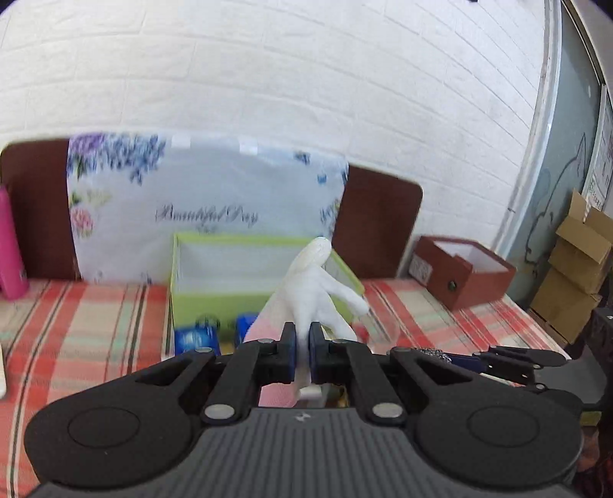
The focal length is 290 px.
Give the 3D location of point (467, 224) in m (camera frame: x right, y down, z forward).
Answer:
(0.500, -0.106, 0.753)

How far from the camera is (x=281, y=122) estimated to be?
0.440m

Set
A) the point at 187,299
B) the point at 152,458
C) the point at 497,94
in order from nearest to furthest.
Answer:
the point at 152,458
the point at 187,299
the point at 497,94

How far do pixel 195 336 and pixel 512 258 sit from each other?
1.182 meters

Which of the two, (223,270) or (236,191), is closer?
(236,191)

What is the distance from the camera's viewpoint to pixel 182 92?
14.05 inches

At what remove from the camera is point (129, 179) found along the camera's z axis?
1.208 ft

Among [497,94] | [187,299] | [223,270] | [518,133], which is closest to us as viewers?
[187,299]

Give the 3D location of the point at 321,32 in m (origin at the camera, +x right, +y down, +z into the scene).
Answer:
(0.033, -0.389, 0.373)

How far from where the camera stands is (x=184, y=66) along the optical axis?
335 millimetres

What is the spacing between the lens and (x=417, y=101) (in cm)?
50.0

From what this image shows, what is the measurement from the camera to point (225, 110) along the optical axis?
0.397 metres

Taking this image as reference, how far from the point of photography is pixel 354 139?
19.74 inches

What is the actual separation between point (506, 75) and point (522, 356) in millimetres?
802

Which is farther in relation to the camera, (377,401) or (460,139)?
(460,139)

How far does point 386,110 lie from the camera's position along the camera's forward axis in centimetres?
49.1

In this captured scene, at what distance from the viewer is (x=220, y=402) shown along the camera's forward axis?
0.062m

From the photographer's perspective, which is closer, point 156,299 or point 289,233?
point 156,299

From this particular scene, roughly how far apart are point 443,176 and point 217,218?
0.538 meters

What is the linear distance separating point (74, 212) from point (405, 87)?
652 millimetres

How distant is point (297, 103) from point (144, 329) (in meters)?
0.434

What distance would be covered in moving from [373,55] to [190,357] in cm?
56.0

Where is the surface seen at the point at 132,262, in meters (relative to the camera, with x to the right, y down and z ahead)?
(-0.298, 0.006, 0.437)
